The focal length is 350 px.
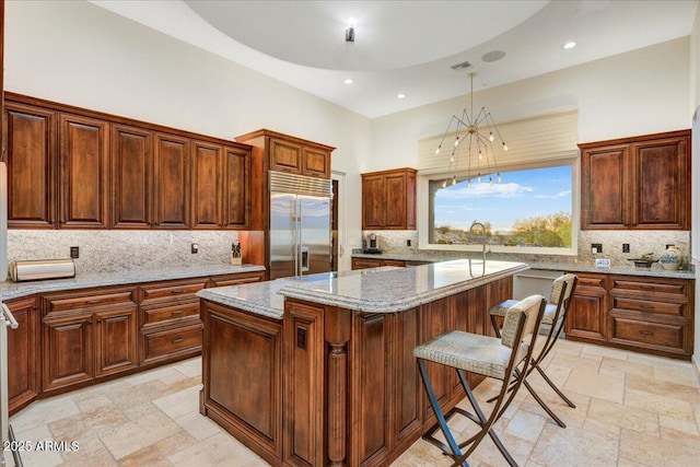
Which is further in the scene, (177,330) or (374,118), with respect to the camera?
(374,118)

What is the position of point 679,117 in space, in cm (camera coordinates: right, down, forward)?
(399, -140, 425)

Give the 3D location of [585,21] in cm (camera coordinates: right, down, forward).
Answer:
(256, -231, 382)

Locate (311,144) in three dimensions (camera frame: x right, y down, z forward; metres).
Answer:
(-0.56, -1.28, 5.06)

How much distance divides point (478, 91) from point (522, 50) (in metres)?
1.33

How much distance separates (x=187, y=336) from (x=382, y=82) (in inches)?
174

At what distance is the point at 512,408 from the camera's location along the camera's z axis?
2748 millimetres

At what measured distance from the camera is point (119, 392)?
302 cm

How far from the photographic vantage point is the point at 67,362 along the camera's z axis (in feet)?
9.70

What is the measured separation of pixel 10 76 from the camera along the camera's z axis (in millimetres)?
3195

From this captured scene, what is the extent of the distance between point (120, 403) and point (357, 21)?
3.67m

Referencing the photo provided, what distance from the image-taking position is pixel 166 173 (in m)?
3.90

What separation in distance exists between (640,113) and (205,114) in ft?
18.3

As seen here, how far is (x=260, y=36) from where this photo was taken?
3.16 metres

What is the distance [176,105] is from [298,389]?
3877 millimetres

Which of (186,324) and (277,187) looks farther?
(277,187)

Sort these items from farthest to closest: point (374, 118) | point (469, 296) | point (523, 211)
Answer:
point (374, 118) > point (523, 211) > point (469, 296)

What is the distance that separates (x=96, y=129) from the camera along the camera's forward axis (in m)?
3.38

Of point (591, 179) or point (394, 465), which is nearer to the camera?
point (394, 465)

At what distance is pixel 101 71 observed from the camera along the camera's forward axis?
369cm

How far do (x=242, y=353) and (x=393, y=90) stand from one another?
4882 mm

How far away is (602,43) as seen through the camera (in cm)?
430

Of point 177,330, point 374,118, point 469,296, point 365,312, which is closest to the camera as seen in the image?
point 365,312
